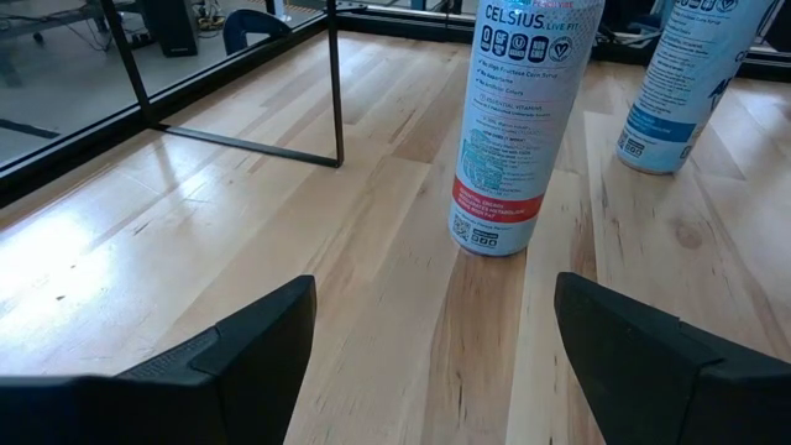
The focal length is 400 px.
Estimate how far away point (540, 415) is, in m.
0.184
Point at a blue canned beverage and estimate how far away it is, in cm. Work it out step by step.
Pixel: (712, 29)
Endpoints: (654, 55), (722, 94)
Size in the image = √((722 − 654)² + (94 − 55)²) = 78 px
Real size ≈ 5.9 cm
Depth = focal length × real size ÷ size in the image = 400 × 5.9 ÷ 78 = 30.3 cm
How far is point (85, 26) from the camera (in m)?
3.150
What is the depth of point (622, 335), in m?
0.078
